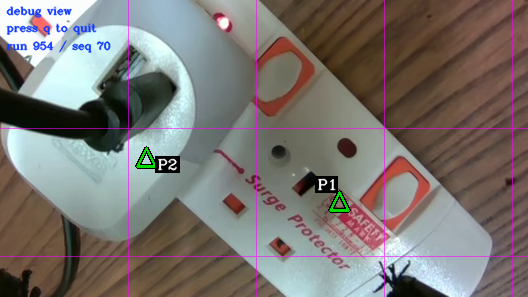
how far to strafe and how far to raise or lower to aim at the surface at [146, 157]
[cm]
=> left 1.5; up 3.4
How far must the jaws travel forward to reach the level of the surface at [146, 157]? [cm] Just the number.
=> 1.0
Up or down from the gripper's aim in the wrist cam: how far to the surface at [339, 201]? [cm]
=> up 0.8
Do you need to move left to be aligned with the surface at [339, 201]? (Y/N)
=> N
